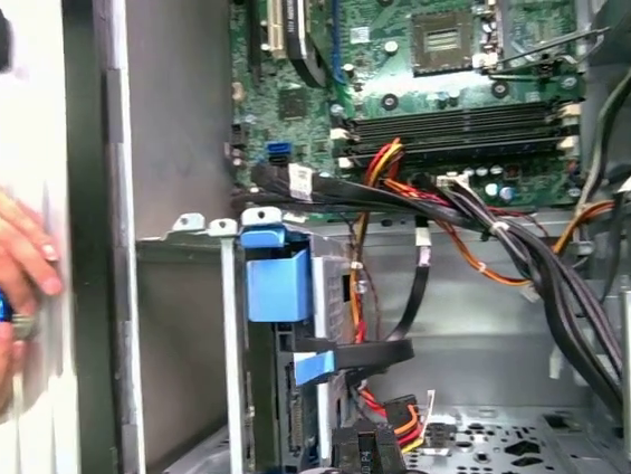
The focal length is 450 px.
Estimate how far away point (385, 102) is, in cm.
31.3
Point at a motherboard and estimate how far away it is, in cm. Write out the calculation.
Pixel: (456, 78)
Opposite edges: (233, 105), (579, 105)
Span in pixels = 579 - 233 = 346 px
Physical span ≈ 23.9 cm
Depth = focal length · physical span / span in pixels = 450 · 23.9 / 346 = 31.1 cm
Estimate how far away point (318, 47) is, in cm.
27.4
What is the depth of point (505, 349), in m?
0.316
